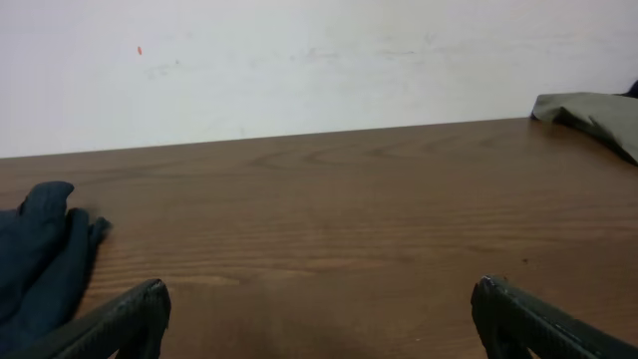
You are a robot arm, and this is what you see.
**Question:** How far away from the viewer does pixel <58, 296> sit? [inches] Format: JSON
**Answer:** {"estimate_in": 11.2}

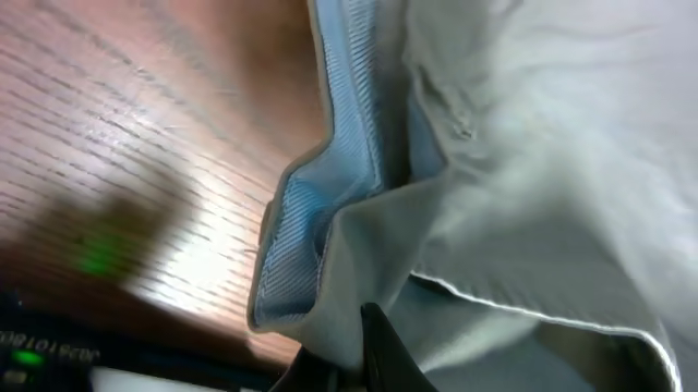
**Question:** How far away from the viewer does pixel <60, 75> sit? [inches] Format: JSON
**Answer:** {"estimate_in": 5.4}

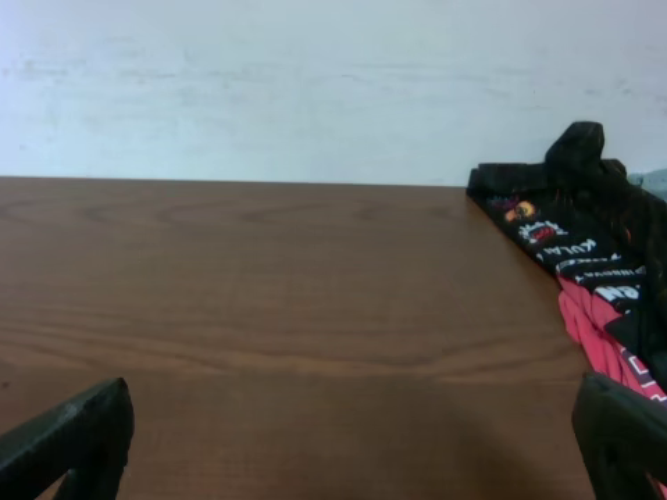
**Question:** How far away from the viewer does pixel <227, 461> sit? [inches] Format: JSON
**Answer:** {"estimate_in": 10.5}

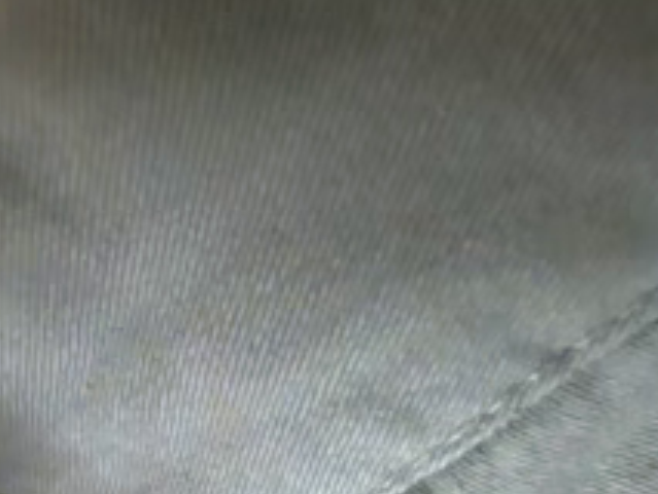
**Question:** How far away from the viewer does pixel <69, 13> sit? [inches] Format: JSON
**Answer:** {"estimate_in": 2.5}

